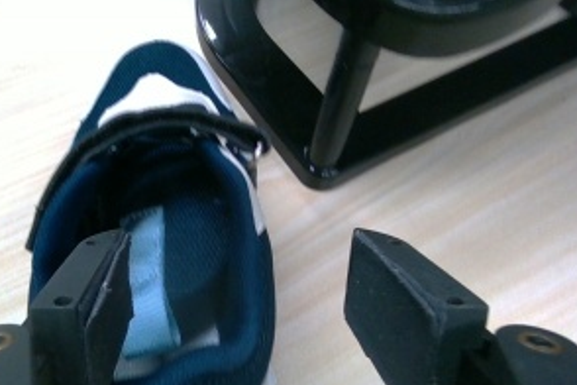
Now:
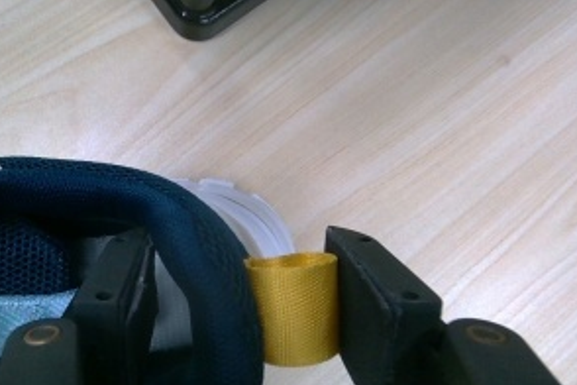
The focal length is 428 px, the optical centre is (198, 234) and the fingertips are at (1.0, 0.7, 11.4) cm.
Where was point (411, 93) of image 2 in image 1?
[519, 245]
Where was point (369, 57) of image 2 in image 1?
[474, 214]
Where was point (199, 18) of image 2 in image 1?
[321, 172]
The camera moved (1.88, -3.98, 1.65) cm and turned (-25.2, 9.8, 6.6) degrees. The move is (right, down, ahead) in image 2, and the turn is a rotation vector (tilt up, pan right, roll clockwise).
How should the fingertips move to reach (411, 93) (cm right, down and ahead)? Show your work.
In image 1: (519, 245)
Lens distortion: small
Without the rotation = (519, 245) rotated by (25.2, -9.8, -6.6) degrees = (431, 21)
Shift in y = 21 - 93 = -72 px
Pixels from centre = 21 - 234 = -213 px
Depth = (focal length * move down - pixels from centre * move ahead) / shift = (428 * (-3.98) - (-213) * 1.65) / (-72) = (-1703.44 - (-351.45)) / (-72) = -1351.99 / (-72) = 18.8 cm
Right of the camera = (x - centre x) * depth / focal length = (411 - 198) * 18.8 / 428 = 9.4 cm
Down from the camera = (y - centre y) * depth / focal length = (93 - 234) * 18.8 / 428 = -6.2 cm
From the fingertips = (right, down, depth) - fingertips = (9.4, -6.2, 18.8) - (1.0, 0.7, 11.4) = (8.4, -6.9, 7.4) cm
If I closed now, would that point be between the fingertips? no
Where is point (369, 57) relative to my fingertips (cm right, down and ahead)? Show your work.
In image 1: (474, 214)
Lens distortion: small
Without the rotation = (474, 214) rotated by (25.2, -9.8, -6.6) degrees = (393, -11)
Shift in y = -11 - 57 = -68 px
Pixels from centre = -11 - 234 = -245 px
Depth = (focal length * move down - pixels from centre * move ahead) / shift = (428 * (-3.98) - (-245) * 1.65) / (-68) = (-1703.44 - (-404.25)) / (-68) = -1299.19 / (-68) = 19.1 cm
Right of the camera = (x - centre x) * depth / focal length = (369 - 198) * 19.1 / 428 = 7.6 cm
Down from the camera = (y - centre y) * depth / focal length = (57 - 234) * 19.1 / 428 = -7.9 cm
From the fingertips = (right, down, depth) - fingertips = (7.6, -7.9, 19.1) - (1.0, 0.7, 11.4) = (6.6, -8.6, 7.7) cm
If I closed now, would that point be between the fingertips? no
